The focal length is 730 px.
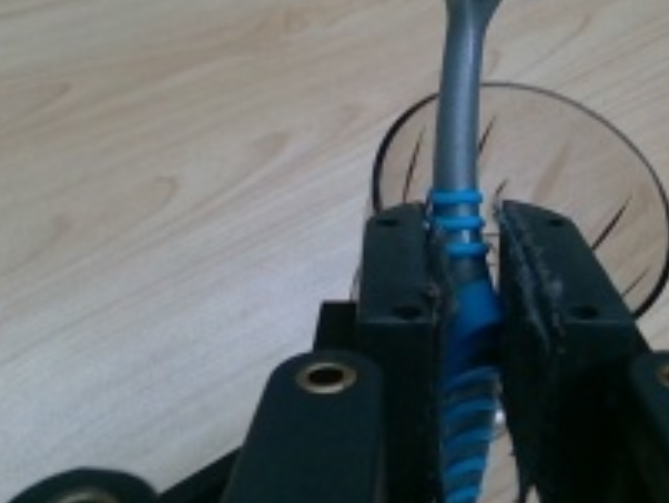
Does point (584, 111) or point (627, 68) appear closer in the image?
point (584, 111)

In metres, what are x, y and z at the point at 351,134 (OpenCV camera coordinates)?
(0.008, -0.050, 0.309)

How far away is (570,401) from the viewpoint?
0.250 ft

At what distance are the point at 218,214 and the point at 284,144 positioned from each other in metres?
0.044

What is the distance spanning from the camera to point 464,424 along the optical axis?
0.099 m

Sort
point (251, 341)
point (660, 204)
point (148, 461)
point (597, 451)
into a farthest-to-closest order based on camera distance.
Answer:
point (251, 341)
point (148, 461)
point (660, 204)
point (597, 451)

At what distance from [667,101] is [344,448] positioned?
332 millimetres

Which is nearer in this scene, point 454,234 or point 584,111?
point 454,234

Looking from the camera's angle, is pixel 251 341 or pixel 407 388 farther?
pixel 251 341

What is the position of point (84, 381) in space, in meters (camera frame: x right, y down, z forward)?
(-0.081, 0.042, 0.245)

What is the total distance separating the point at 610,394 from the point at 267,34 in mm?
287

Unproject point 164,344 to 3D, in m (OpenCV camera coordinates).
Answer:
(-0.057, 0.032, 0.254)

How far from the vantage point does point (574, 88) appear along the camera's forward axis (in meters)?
0.335

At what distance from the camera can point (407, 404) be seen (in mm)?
80

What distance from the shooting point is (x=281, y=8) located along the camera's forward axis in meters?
0.342

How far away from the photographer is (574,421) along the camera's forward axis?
0.077 m

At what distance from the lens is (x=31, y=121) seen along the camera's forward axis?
0.294m

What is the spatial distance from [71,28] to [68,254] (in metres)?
0.114

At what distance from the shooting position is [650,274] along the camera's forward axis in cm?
17.4

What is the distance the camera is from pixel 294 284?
0.271 metres

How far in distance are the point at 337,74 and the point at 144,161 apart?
94 mm

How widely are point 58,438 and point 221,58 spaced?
0.563 feet

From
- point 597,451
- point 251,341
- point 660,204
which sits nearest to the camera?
point 597,451
